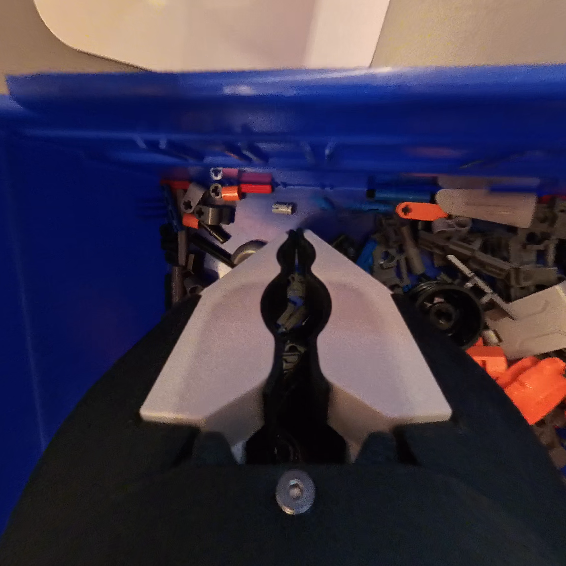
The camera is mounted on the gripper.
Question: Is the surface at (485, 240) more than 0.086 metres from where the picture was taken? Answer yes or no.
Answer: Yes.

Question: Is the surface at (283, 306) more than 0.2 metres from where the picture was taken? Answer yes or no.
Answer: No.

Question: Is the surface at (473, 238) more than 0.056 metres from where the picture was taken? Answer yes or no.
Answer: Yes.

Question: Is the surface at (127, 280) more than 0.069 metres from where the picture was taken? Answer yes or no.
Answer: Yes.

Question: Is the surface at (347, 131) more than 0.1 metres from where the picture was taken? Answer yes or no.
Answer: No.

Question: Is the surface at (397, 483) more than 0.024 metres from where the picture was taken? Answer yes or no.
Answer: Yes.

